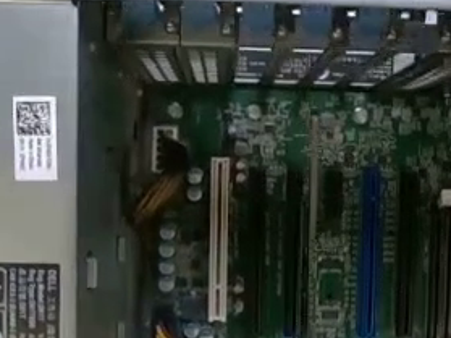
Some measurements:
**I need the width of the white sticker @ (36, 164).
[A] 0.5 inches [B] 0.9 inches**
[A] 0.5 inches

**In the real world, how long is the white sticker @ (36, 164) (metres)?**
0.025 metres

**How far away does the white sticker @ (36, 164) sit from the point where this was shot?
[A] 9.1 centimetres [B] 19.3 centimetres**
[B] 19.3 centimetres

